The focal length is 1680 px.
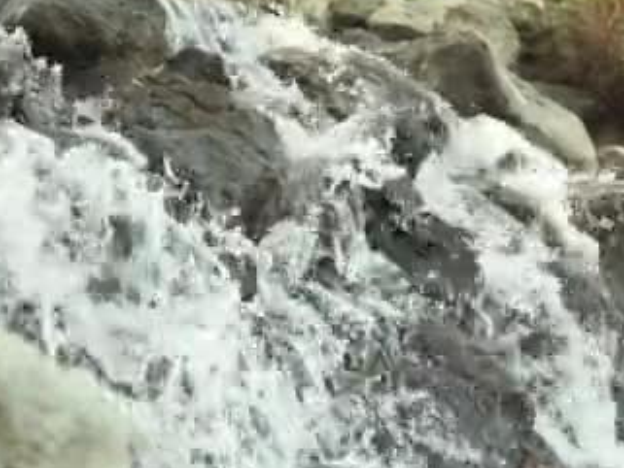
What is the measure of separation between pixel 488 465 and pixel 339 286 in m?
0.89

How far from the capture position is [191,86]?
240 inches

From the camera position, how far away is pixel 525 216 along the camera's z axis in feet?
23.1

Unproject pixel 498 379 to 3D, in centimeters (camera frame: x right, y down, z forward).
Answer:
(60, 47, 537)

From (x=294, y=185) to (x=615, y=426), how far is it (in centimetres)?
137

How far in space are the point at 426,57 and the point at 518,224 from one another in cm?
172

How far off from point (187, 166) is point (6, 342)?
3.79 m

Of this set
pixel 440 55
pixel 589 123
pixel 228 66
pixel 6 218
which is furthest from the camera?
pixel 589 123

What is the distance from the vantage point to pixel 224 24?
315 inches

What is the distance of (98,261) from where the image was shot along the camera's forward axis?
15.8 feet

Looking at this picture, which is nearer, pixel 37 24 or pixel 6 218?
pixel 6 218

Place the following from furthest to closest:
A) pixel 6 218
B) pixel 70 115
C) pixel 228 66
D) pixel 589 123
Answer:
1. pixel 589 123
2. pixel 228 66
3. pixel 70 115
4. pixel 6 218

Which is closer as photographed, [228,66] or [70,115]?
[70,115]

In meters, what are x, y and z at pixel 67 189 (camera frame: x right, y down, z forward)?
(-0.72, -0.13, 4.99)

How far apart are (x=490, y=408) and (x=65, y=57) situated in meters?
2.25

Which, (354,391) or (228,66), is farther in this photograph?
(228,66)

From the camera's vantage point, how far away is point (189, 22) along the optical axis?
7.80 meters

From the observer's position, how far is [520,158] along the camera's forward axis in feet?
25.1

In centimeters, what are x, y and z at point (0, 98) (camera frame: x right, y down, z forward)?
(-101, -44, 553)

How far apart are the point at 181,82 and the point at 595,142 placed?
473cm

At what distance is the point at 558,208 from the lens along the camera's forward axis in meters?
7.06

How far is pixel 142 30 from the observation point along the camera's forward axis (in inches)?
264

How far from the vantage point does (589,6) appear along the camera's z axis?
10843 millimetres
